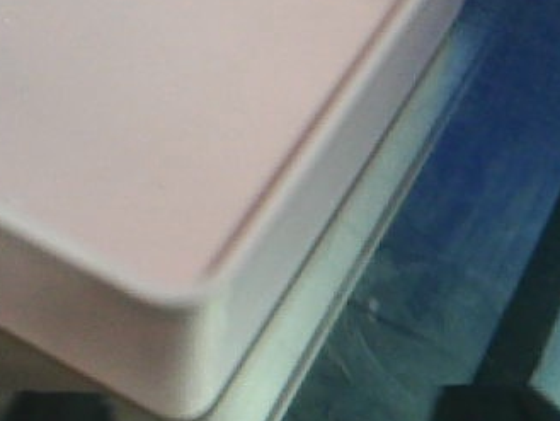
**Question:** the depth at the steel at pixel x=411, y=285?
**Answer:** Looks like 29.7 cm.

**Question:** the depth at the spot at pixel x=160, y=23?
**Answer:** Looks like 35.1 cm.

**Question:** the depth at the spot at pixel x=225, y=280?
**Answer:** Looks like 17.6 cm.

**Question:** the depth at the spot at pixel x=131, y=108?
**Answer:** Looks like 32.4 cm.

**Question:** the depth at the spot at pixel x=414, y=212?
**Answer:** Looks like 31.6 cm.

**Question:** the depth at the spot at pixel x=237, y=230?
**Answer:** Looks like 29.6 cm.

